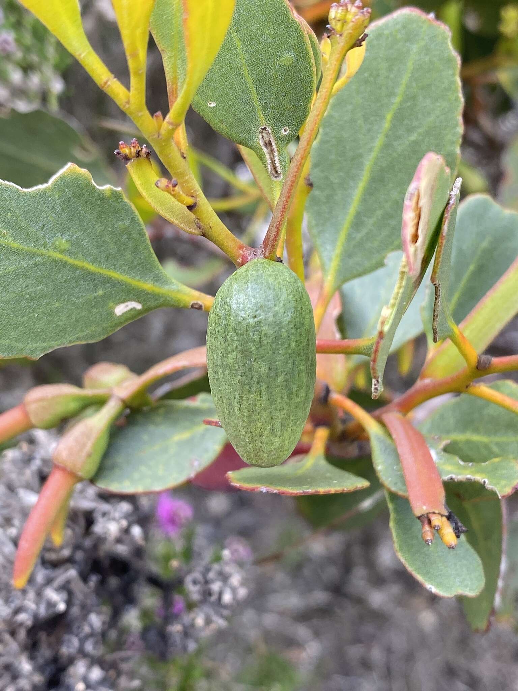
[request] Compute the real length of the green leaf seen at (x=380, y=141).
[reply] 5.0 cm
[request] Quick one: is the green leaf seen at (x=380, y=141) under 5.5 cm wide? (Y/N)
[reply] Y
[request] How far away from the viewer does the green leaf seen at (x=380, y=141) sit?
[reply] 14.2 cm
